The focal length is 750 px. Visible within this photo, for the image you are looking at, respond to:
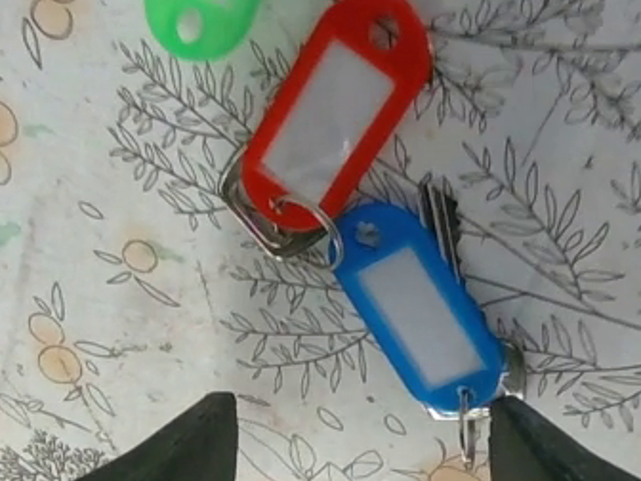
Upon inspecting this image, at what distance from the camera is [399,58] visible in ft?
0.446

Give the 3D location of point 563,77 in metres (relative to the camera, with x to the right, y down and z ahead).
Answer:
(0.043, -0.028, 0.132)

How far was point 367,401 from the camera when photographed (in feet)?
0.548

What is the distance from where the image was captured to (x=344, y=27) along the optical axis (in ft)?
0.451

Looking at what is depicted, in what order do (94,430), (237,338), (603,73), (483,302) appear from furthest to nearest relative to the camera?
(94,430), (237,338), (483,302), (603,73)

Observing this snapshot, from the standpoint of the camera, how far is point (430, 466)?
0.168 metres

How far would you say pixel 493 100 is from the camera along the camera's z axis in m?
0.137

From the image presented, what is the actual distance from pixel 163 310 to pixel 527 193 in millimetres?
86

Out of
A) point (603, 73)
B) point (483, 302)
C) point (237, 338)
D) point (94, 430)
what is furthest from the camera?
point (94, 430)

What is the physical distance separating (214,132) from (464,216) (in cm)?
5.3

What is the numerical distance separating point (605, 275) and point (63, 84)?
0.381 feet

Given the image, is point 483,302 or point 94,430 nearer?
point 483,302

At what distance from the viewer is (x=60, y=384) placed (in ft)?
0.630

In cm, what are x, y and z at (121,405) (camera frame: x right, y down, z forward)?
(-5.0, 4.2, 18.8)

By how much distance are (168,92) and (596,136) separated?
0.083m

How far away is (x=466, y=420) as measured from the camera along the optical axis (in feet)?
0.529

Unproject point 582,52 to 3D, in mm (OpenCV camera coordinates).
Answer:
(45, -32, 129)

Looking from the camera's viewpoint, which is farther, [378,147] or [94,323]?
[94,323]

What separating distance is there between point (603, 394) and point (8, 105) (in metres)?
0.140

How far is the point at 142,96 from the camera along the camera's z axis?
157mm

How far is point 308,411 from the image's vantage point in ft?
0.566

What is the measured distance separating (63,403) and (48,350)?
16 mm

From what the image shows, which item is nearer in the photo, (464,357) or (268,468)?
(464,357)
